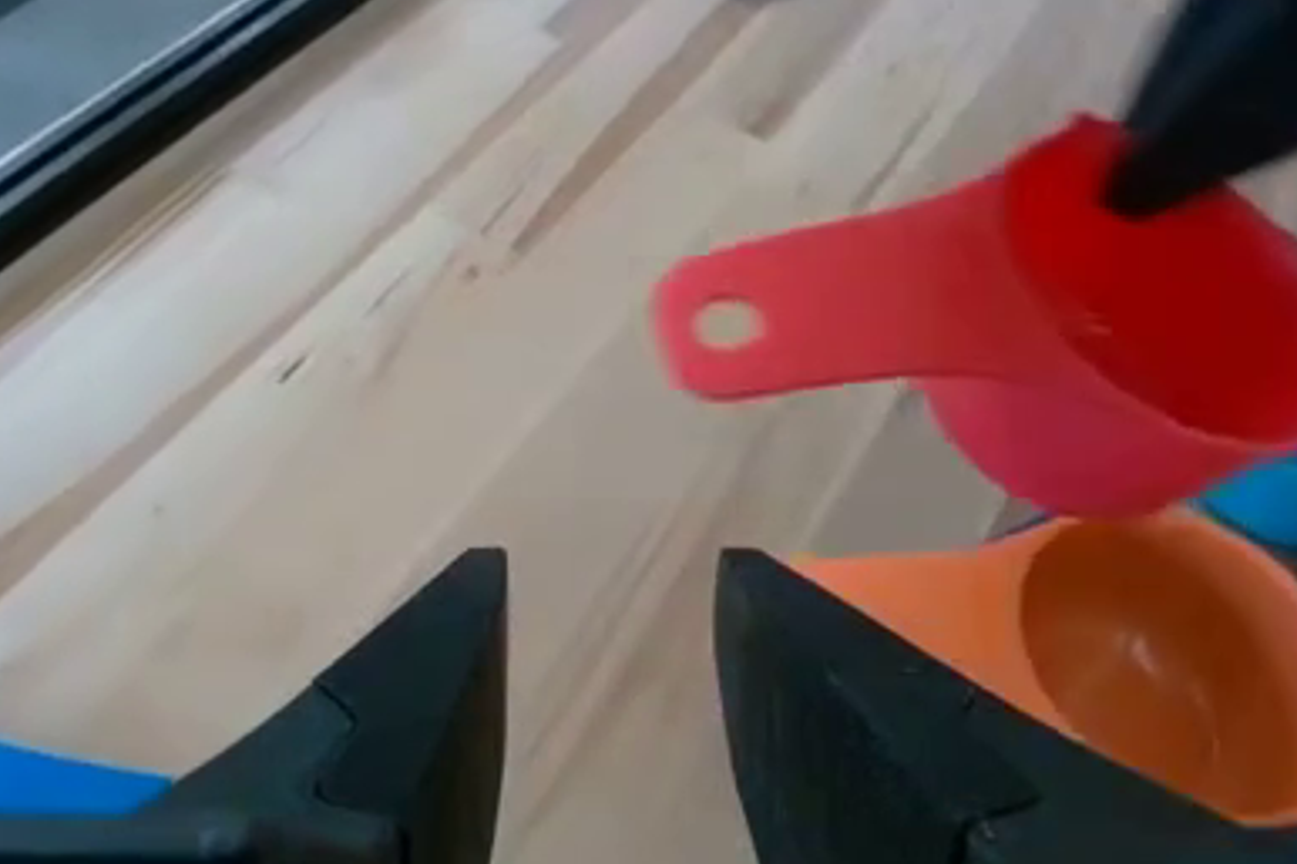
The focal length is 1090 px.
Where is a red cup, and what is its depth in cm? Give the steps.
Position in the image: (1197, 364)
Edge pixels: (958, 190), (1075, 513)
Apparent size = √((1075 − 958)² + (513 − 190)²) = 344 px
Physical size ≈ 6.5 cm
Depth = focal length × physical size / apparent size = 1090 × 6.5 / 344 = 20.6 cm
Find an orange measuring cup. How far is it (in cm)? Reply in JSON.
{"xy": [1137, 626], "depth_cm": 28.5}
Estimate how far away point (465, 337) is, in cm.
36.6
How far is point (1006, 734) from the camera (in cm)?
6.9
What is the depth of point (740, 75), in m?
0.46
